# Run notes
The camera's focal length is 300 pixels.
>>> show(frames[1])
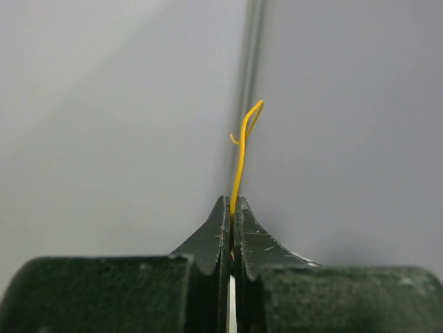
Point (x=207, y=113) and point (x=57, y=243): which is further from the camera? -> That's point (x=207, y=113).
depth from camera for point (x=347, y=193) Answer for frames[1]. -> I'd estimate 67.6 cm.
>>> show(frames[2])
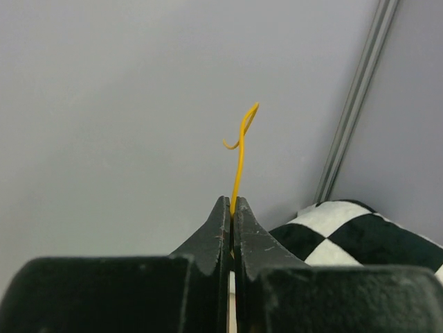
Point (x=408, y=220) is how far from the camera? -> I'd estimate 65.2 cm.
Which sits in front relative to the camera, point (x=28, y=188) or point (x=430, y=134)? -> That would be point (x=28, y=188).
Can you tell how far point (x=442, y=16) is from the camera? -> It's roughly 51.1 cm from the lens.
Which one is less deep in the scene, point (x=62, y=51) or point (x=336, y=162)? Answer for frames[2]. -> It looks like point (x=62, y=51) is nearer.
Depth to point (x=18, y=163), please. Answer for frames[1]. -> It's 48.6 cm away.
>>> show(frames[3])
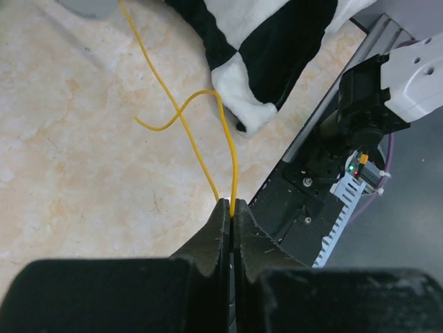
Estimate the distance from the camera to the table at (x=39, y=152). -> I'd say 36.3 cm.
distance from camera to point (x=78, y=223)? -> Depth: 35.1 cm.
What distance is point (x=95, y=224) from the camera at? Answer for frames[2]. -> About 45.0 cm from the camera.
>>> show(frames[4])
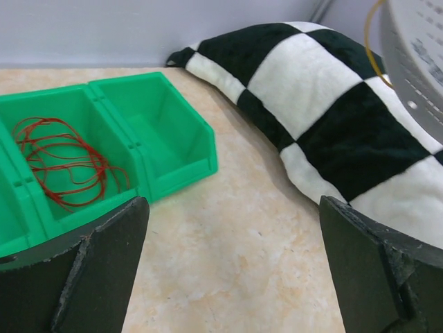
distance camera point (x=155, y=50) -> Maybe 63.3 cm.
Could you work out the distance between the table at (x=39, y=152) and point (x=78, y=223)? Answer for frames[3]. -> The distance is about 9.8 cm.
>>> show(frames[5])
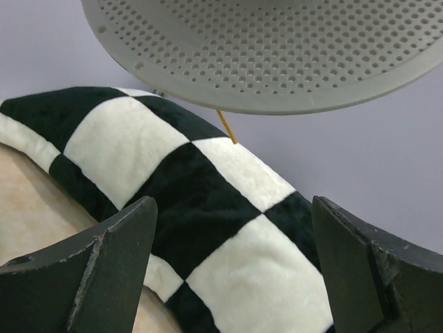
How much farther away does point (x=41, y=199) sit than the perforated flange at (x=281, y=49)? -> Roughly 34.6 cm farther from the camera.
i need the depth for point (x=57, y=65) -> Maybe 58.5 cm.
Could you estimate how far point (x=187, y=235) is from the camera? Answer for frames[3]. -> Depth: 37.4 cm.
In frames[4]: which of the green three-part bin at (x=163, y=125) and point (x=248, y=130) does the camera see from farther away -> Point (x=248, y=130) is further.
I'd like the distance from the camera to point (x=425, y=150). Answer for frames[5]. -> About 53.3 cm from the camera.
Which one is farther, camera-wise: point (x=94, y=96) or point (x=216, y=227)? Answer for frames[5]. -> Point (x=94, y=96) is further.
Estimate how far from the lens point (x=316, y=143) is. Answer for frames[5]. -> I'd say 62.3 cm.
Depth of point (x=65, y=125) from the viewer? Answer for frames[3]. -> Point (x=65, y=125) sits about 37.9 cm away.
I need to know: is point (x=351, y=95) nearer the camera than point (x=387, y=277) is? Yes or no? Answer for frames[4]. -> No
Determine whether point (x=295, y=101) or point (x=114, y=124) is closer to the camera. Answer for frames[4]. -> Point (x=114, y=124), I think.
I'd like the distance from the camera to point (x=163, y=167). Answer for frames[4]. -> Approximately 46.6 cm.
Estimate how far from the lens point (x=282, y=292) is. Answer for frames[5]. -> Close to 34.0 cm.
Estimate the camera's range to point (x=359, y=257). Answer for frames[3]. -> 41.4 cm, roughly.
